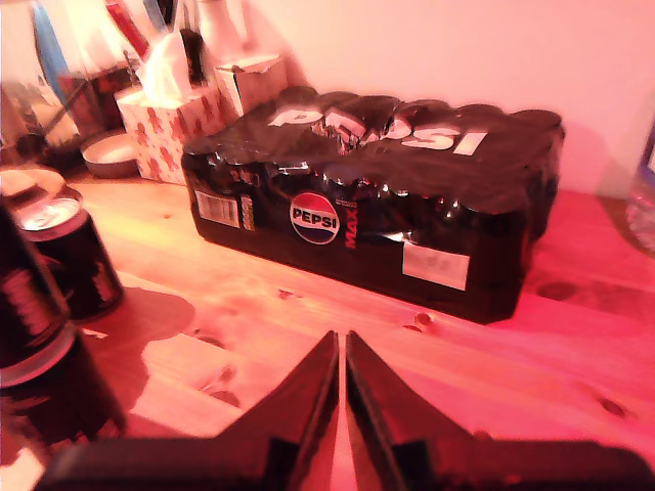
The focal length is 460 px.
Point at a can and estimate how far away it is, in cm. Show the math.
Position in the image: (62, 232)
Edges: (46, 204), (105, 312)
Size in pixels = sqrt((105 - 46)^2 + (312 - 204)^2) = 123 px
Real size: about 12.3 cm
Distance from the camera = focal length * real size / size in pixels = 460 * 12.3 / 123 = 46.0 cm
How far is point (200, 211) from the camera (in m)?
0.560
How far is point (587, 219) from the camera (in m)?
0.570
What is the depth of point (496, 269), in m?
0.408
